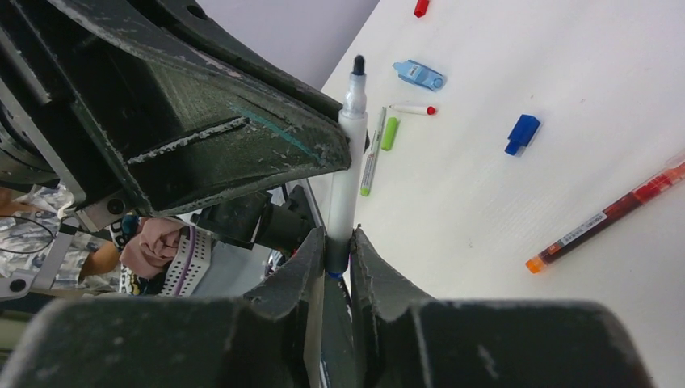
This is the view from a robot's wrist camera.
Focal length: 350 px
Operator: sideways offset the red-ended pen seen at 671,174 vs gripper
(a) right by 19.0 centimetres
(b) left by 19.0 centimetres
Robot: a
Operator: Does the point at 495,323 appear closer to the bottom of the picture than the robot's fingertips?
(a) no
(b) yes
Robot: b
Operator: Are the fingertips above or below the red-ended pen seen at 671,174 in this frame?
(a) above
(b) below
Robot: b
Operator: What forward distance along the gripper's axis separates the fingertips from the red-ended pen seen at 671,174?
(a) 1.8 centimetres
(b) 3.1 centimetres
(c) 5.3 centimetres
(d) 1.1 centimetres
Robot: c
